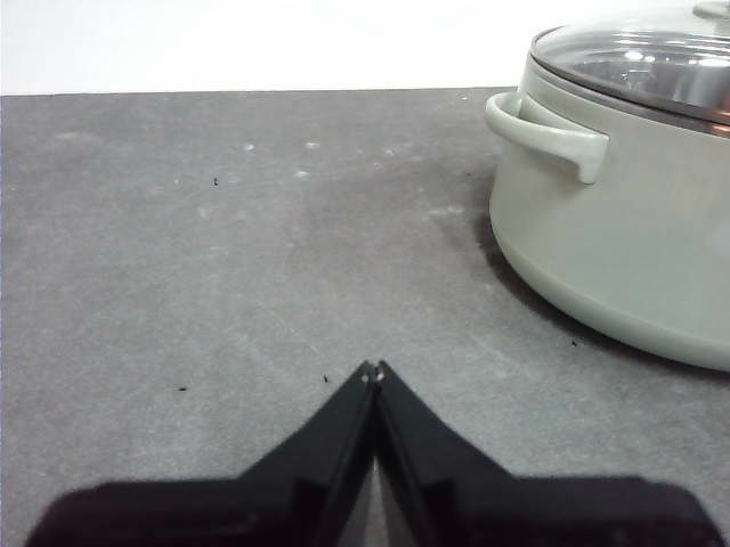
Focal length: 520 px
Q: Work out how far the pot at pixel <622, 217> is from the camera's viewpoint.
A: 248 mm
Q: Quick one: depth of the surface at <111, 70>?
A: 647 mm
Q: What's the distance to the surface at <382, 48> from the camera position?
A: 701 mm
